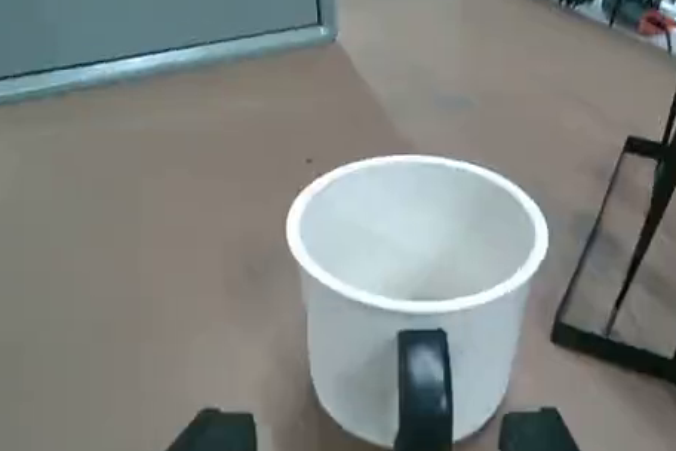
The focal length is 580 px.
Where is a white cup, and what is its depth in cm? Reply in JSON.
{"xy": [418, 251], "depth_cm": 26.9}
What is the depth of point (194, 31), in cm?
53.7
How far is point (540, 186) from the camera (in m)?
0.401
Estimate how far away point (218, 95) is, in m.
0.498
